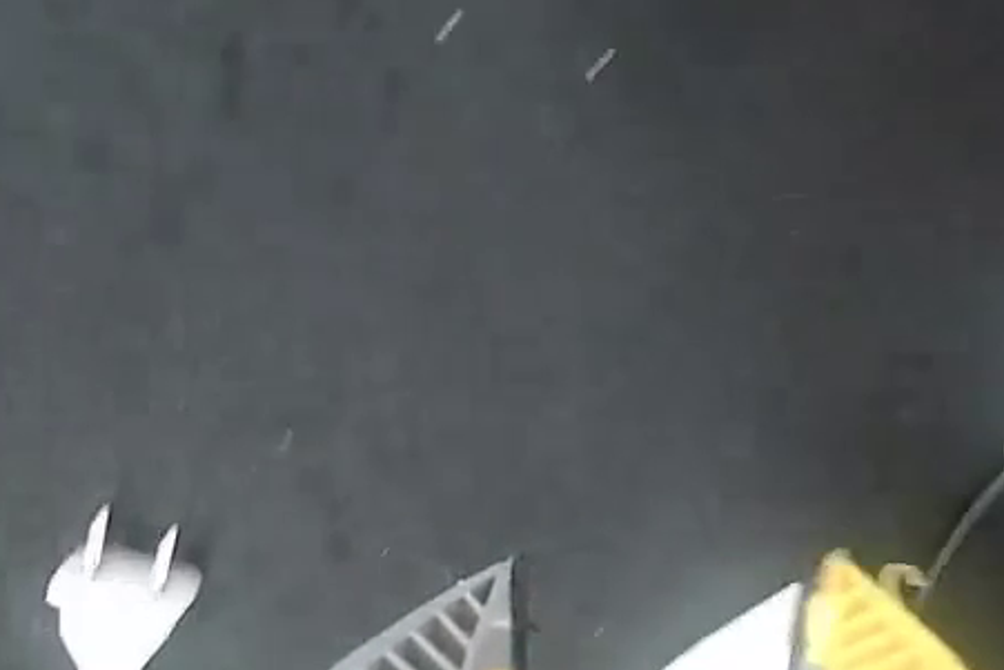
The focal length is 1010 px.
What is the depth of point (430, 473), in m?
0.20
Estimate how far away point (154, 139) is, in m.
0.17
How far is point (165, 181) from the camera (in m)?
0.17
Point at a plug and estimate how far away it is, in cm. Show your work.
Pixel: (121, 602)
Edge pixels: (51, 582), (159, 644)
Span in pixels = sqrt((159 - 51)^2 + (644 - 582)^2) = 125 px
True span: about 2.4 cm
Distance from the camera = focal length * true span / span in pixels = 1010 * 2.4 / 125 = 19.4 cm
